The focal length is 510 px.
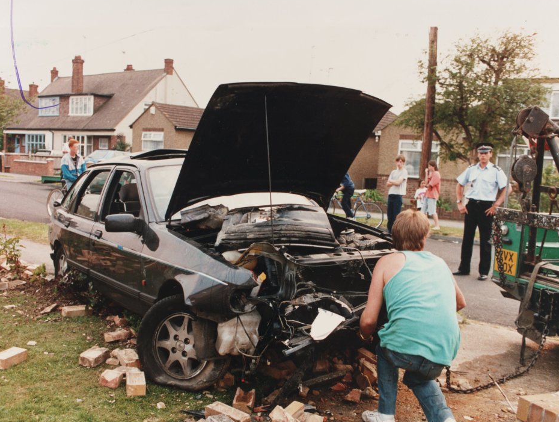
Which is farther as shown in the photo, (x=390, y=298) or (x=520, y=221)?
(x=520, y=221)

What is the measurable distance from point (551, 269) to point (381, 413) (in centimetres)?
238

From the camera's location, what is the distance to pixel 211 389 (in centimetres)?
394

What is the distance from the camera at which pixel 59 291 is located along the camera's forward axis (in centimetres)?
605

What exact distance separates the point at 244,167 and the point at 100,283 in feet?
6.33

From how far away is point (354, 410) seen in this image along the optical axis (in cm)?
385

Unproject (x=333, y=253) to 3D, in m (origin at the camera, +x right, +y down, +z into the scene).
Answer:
(0.44, 0.34, 4.13)

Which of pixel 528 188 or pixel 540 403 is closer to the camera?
pixel 540 403

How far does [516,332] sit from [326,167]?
118 inches

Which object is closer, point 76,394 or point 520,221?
point 76,394

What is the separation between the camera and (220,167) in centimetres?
450

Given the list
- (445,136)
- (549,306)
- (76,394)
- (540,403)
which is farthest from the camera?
(445,136)

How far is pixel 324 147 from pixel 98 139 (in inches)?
1550

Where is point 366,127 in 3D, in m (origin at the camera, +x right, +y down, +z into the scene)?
(0.84, -0.80, 4.89)

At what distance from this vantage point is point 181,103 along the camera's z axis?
45.6 m

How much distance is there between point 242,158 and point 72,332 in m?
2.43

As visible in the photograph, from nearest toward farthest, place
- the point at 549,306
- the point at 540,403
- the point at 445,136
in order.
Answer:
the point at 540,403 → the point at 549,306 → the point at 445,136

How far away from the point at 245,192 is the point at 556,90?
26414mm

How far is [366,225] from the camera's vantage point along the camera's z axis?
215 inches

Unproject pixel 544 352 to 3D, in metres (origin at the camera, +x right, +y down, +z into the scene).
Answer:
(2.76, 1.47, 5.34)

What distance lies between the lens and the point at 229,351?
12.0ft

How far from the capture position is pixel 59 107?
152 ft

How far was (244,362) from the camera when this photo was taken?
12.2 feet
